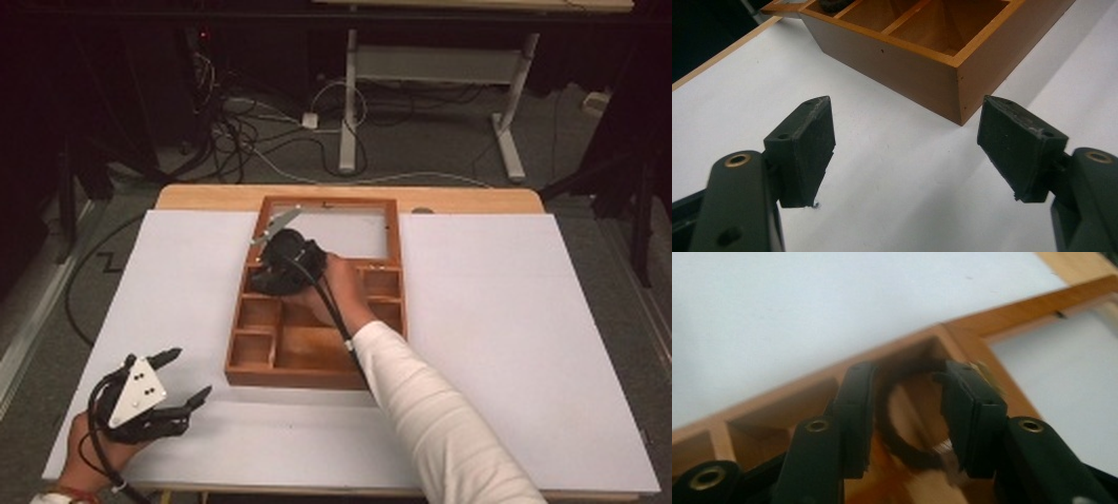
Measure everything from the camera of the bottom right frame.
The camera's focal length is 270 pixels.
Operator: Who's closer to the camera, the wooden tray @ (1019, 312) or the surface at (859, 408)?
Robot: surface at (859, 408)
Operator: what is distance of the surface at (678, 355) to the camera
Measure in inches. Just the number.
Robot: 7.3
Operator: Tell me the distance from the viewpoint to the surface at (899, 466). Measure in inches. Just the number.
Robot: 6.4
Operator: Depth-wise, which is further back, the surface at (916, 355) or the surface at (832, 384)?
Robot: surface at (916, 355)
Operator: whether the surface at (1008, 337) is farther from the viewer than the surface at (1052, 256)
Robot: nope
